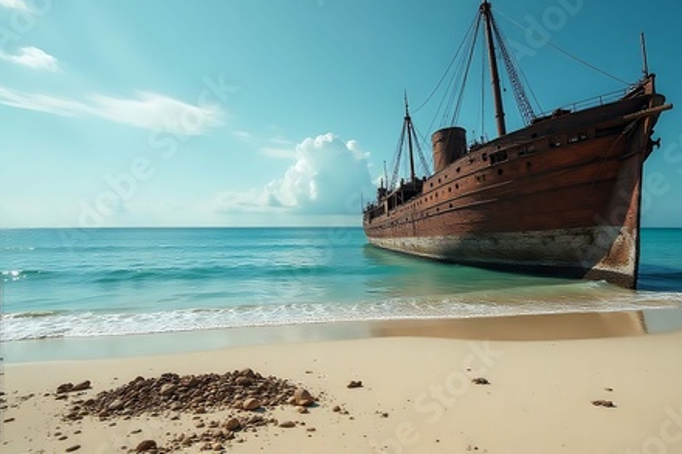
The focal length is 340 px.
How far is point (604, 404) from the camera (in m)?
4.674
